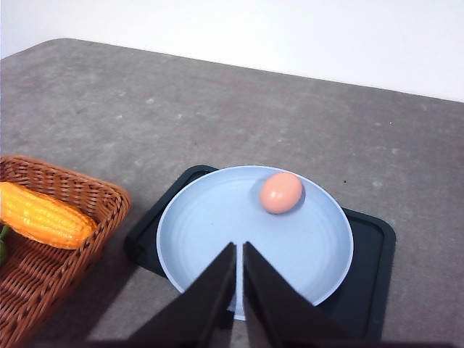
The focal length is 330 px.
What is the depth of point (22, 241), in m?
0.355
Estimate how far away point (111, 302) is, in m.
0.315
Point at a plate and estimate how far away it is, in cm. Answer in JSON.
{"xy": [305, 242], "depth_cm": 35.4}
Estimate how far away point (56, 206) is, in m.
0.337
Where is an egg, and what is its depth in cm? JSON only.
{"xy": [280, 191], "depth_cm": 36.4}
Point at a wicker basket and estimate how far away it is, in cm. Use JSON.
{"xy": [40, 273], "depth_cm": 32.6}
